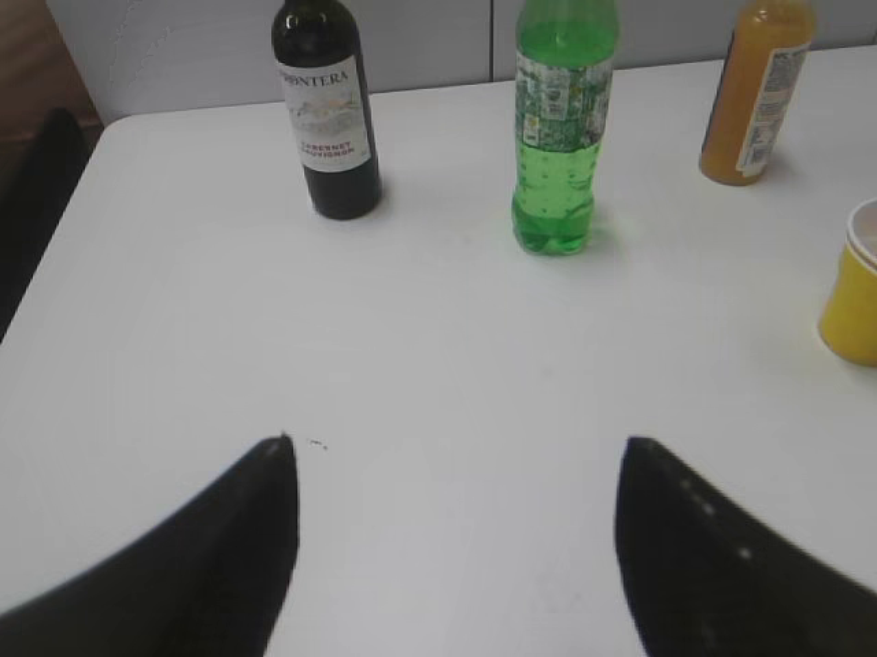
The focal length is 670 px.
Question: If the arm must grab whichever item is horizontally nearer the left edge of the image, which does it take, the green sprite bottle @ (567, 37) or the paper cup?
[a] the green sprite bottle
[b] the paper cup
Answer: a

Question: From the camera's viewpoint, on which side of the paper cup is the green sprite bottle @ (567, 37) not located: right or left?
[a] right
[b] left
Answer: a

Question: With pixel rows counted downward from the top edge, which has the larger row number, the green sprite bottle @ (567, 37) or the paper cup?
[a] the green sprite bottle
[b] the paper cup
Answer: b

